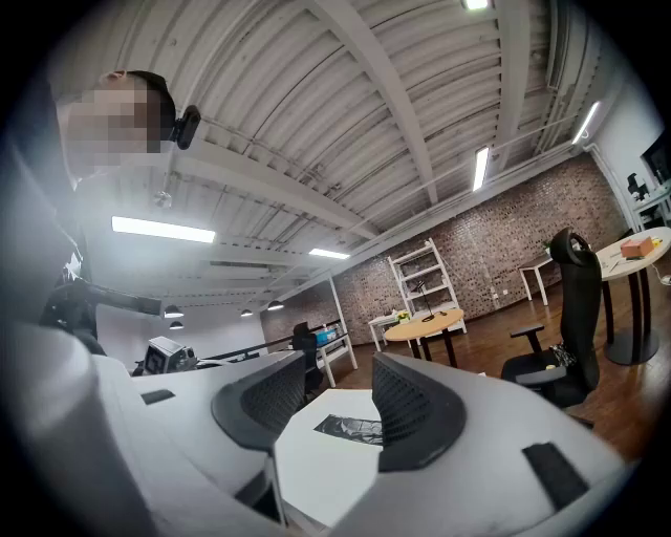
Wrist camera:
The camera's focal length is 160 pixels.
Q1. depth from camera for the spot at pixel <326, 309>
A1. 5.16 m

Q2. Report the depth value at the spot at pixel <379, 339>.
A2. 4.04 m

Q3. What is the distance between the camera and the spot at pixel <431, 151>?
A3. 1.91 m

